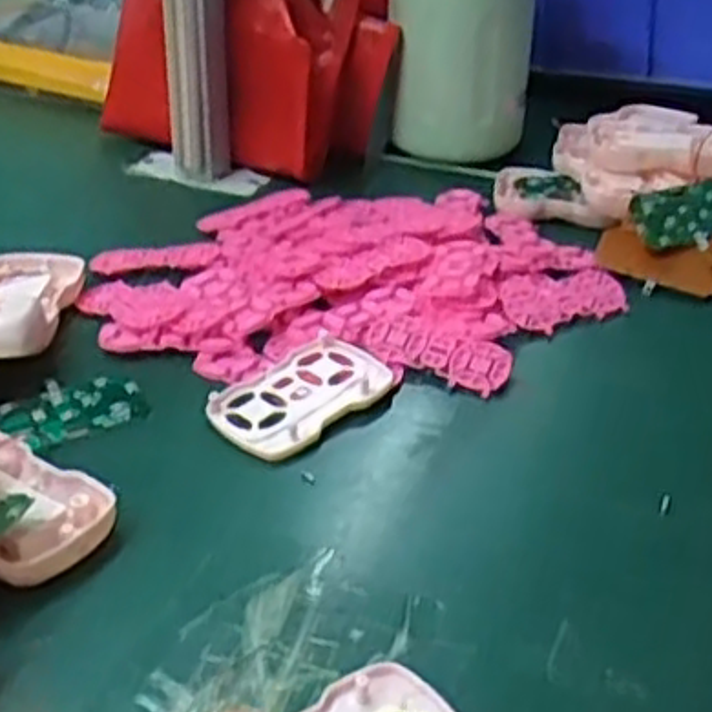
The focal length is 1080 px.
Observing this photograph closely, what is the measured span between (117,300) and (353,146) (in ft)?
0.80

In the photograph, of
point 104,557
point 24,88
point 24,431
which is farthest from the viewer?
point 24,88

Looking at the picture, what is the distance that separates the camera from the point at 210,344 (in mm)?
566

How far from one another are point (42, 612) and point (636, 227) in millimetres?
404

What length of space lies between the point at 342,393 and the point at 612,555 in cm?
15.7

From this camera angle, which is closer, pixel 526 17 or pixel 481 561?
pixel 481 561

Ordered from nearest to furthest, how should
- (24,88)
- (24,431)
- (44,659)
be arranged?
1. (44,659)
2. (24,431)
3. (24,88)

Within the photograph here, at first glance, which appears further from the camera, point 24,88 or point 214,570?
point 24,88

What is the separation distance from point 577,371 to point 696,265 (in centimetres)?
13.2

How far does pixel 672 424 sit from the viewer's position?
0.51 meters

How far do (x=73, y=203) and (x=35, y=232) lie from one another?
0.04 metres

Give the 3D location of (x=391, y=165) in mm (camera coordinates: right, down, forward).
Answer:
(26, -138, 784)

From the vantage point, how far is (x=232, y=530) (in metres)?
0.45

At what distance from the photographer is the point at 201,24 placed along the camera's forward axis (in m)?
0.69

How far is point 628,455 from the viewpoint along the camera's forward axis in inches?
19.25

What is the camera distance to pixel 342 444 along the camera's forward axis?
506 mm

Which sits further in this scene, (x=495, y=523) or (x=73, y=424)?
(x=73, y=424)

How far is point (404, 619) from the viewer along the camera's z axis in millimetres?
412

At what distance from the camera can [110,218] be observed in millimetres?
731

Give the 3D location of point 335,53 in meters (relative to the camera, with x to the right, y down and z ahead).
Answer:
(-0.014, -0.202, 0.727)

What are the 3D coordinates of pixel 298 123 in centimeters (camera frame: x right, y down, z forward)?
(-3.8, -15.3, 71.3)

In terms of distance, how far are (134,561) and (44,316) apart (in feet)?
0.58

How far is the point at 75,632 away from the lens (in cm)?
41.0
